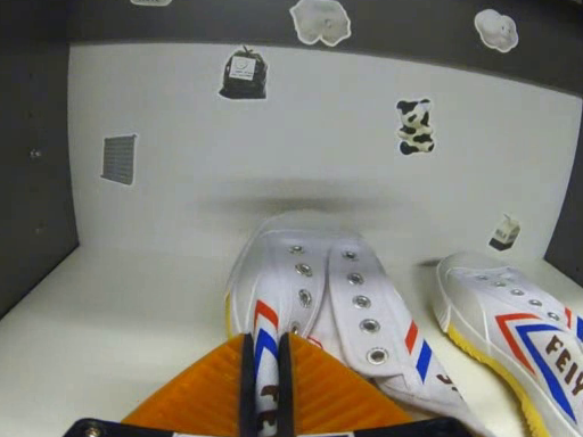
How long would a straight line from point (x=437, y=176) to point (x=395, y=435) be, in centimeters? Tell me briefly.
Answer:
About 24.8 centimetres, straight-line.
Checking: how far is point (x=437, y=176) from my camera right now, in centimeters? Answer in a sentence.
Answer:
It's 27.9 centimetres away.
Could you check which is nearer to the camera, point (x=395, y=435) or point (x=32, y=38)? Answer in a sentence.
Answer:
Point (x=395, y=435) is the nearer one.
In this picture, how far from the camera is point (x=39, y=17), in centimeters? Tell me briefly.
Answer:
Depth: 16.4 centimetres.
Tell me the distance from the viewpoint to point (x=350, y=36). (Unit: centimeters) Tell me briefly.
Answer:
About 22.6 centimetres.
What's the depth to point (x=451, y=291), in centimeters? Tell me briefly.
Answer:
About 23.1 centimetres from the camera.
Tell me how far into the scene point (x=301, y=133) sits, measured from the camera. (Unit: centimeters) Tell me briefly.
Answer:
Estimated at 25.9 centimetres.
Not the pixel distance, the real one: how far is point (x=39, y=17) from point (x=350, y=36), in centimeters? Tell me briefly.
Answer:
Close to 22.3 centimetres.
